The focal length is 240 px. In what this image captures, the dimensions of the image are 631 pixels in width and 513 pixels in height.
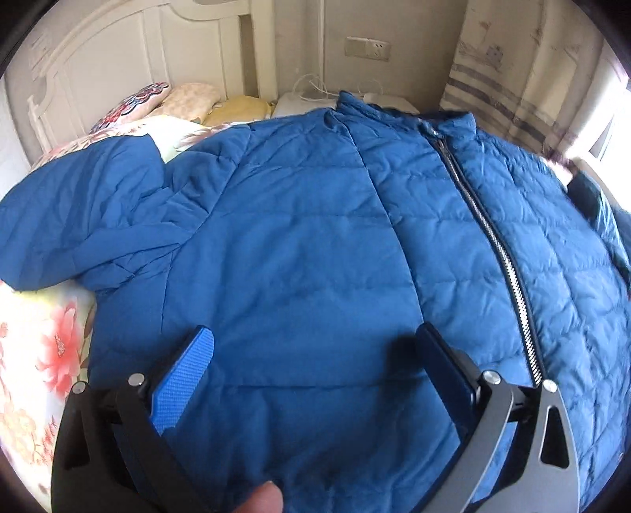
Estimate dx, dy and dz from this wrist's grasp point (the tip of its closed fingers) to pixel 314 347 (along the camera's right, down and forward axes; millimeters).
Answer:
(0, 3, -31)

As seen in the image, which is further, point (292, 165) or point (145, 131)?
point (145, 131)

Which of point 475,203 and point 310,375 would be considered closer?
point 310,375

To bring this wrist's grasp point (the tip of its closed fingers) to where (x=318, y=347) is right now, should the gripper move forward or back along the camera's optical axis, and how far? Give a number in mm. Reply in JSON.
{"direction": "back", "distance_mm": 31}

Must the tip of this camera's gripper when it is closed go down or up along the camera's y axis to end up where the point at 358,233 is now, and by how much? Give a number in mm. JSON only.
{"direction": "up", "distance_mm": 49}

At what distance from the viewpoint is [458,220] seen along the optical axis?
145mm

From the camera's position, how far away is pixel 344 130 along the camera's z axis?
0.205m

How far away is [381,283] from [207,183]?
140 millimetres

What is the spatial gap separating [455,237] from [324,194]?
0.294ft

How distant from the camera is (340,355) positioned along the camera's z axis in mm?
97

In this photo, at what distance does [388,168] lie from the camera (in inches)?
6.86

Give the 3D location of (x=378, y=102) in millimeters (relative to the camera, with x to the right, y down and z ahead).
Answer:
(230, -564, 722)

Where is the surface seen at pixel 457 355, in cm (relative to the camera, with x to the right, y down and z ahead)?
(5.3, 3.6, 7.4)

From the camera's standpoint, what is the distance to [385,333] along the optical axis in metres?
0.102

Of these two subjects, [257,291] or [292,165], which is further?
[292,165]

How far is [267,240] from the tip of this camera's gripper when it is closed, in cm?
5.2

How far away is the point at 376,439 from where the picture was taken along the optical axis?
2.90 inches

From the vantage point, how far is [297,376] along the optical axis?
3.60 inches

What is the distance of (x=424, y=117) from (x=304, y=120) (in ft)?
0.501

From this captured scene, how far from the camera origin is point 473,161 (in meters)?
0.187

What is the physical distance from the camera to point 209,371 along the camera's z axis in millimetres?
92

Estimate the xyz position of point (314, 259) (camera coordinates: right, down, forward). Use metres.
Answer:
(0.000, 0.000, 0.127)

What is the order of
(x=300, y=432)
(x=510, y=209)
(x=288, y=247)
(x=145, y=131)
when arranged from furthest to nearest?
(x=145, y=131) → (x=510, y=209) → (x=288, y=247) → (x=300, y=432)

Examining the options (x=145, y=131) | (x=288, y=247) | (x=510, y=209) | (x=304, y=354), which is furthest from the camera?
(x=145, y=131)

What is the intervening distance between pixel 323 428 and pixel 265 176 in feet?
0.523

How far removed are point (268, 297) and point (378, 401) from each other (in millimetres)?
69

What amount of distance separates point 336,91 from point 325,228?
0.921 metres
